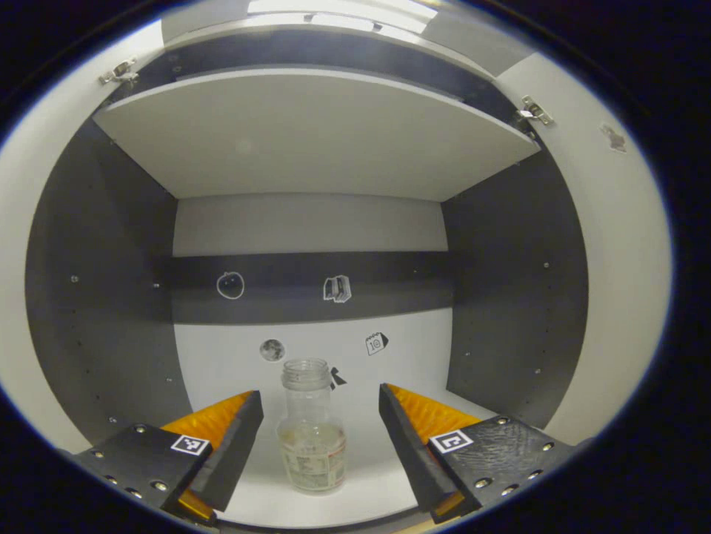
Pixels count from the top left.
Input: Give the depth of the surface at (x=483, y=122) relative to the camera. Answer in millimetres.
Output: approx. 192 mm
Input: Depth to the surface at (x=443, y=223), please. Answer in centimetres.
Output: approx. 47.5 cm
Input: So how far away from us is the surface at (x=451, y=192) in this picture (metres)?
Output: approx. 0.415 m
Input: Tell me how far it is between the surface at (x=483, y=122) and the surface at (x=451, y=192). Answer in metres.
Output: approx. 0.226 m
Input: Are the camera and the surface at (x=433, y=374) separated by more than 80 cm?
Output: nope
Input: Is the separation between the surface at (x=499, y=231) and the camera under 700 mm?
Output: yep
